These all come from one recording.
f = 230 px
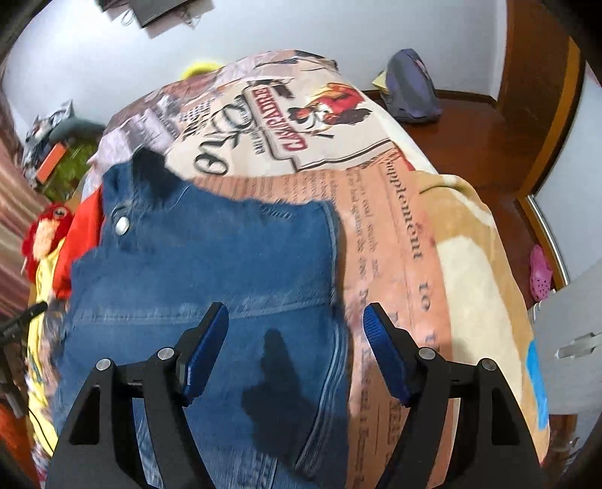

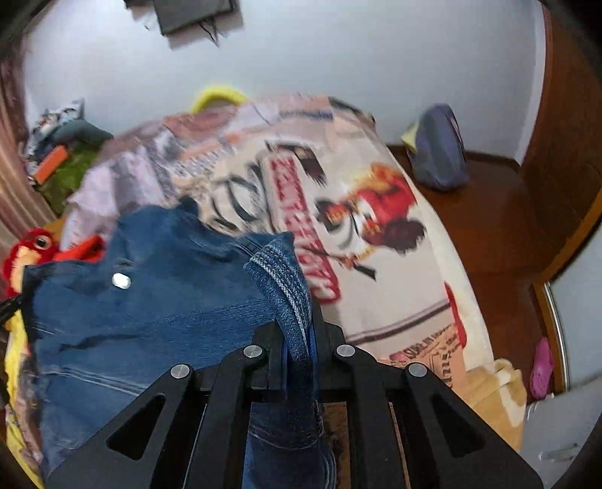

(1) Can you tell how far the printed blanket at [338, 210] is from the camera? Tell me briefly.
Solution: The depth is 12.6 in.
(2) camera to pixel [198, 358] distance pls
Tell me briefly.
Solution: Estimated at 6.2 in.
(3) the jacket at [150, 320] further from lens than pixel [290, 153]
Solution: No.
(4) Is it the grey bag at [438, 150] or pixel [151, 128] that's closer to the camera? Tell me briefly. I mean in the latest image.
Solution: The nearer one is pixel [151, 128].
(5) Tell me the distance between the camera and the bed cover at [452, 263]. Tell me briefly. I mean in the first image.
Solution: The depth is 6.3 in.
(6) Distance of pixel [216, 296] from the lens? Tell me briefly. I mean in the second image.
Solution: Roughly 7.3 in from the viewpoint.
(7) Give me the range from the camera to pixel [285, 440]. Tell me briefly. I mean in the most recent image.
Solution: Depth: 3.7 in.
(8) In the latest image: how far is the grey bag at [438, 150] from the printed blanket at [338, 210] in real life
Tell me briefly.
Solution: Best guess: 39.4 in.
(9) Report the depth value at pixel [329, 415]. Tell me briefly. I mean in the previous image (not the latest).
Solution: I'd estimate 4.9 in.
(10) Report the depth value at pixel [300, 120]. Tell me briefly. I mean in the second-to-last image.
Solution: The depth is 15.1 in.
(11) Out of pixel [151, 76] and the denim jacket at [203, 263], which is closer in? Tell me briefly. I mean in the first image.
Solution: The denim jacket at [203, 263] is nearer.
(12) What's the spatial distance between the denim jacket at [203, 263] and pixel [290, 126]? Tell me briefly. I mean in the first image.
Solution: Around 11.7 in, point to point.
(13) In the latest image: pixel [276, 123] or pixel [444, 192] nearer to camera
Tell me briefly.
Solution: I'd say pixel [276, 123].
